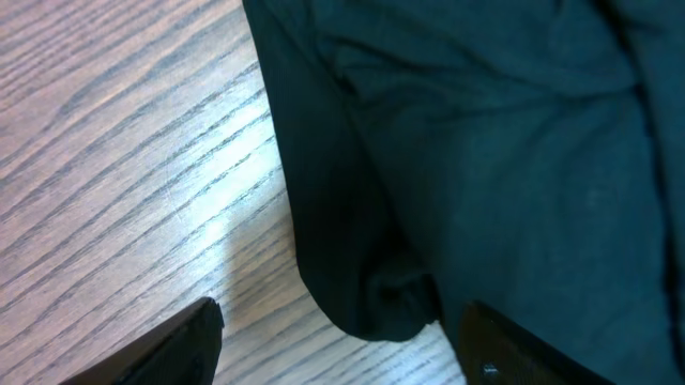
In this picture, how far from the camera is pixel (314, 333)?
The camera sees pixel (314, 333) at a depth of 15.5 cm.
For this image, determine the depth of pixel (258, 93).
Measured from the camera, pixel (258, 93) is 14.9 cm away.
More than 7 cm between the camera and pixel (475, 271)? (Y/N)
Y
